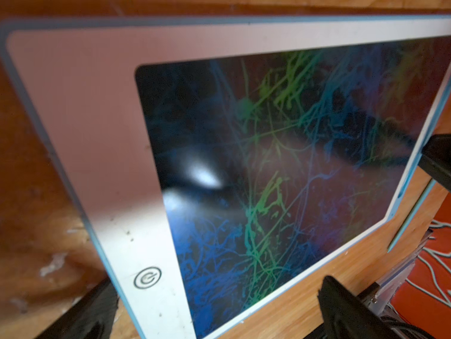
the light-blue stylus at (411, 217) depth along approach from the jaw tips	0.171m
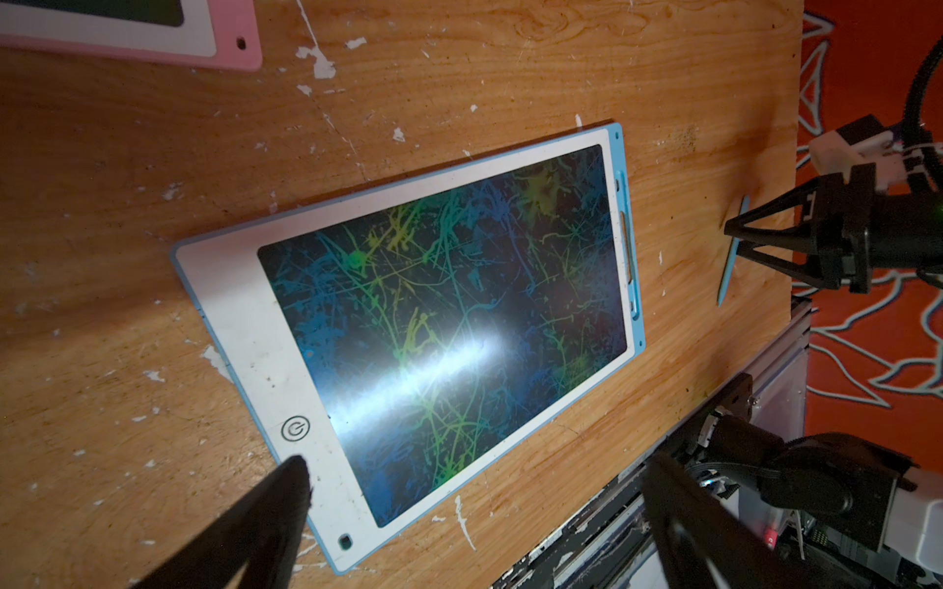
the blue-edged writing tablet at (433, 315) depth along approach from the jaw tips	0.110m
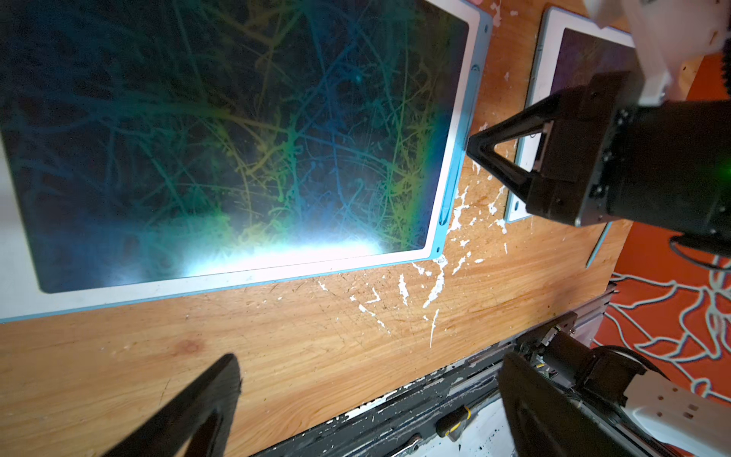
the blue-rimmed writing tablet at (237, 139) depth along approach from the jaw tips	0.080m
